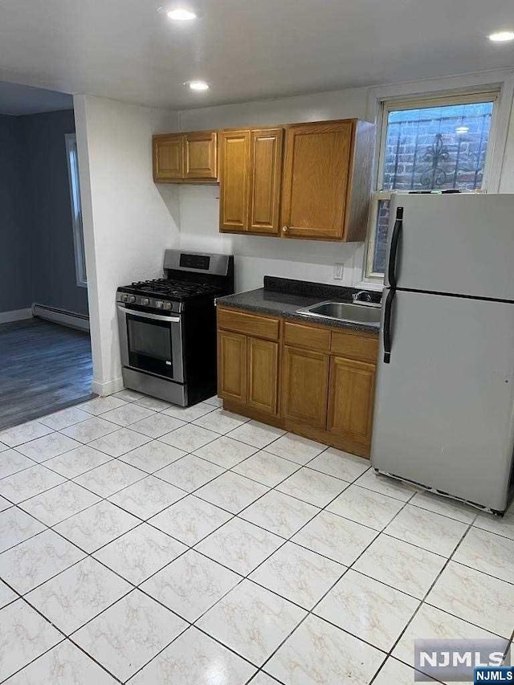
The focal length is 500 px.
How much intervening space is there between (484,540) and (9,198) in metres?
6.28

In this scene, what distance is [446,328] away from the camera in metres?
2.61

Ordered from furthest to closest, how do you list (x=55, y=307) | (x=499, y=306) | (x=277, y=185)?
1. (x=55, y=307)
2. (x=277, y=185)
3. (x=499, y=306)

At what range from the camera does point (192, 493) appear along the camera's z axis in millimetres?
2828

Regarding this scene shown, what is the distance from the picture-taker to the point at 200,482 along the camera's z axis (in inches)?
116

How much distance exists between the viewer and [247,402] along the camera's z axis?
376 cm

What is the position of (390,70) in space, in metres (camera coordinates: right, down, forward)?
(0.78, -1.60, 2.93)

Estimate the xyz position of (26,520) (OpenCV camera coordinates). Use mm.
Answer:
(-1184, 914, 2559)

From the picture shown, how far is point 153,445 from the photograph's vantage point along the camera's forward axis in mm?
3371

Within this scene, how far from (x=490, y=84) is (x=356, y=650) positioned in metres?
3.04

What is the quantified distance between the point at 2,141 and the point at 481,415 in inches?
241

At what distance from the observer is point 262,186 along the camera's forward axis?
363cm

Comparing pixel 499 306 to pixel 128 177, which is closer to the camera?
pixel 499 306

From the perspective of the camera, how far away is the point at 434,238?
257cm

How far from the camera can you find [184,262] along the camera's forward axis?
14.5 feet

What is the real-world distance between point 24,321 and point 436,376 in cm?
560

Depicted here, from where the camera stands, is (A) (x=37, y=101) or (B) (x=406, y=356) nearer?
(B) (x=406, y=356)

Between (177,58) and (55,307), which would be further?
(55,307)

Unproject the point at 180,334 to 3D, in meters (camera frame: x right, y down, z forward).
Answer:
(-0.58, -0.06, 3.80)

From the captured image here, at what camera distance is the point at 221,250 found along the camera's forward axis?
173 inches

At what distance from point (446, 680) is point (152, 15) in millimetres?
2831

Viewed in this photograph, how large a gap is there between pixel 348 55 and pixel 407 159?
3.05 ft

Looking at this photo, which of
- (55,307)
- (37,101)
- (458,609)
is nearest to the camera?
(458,609)
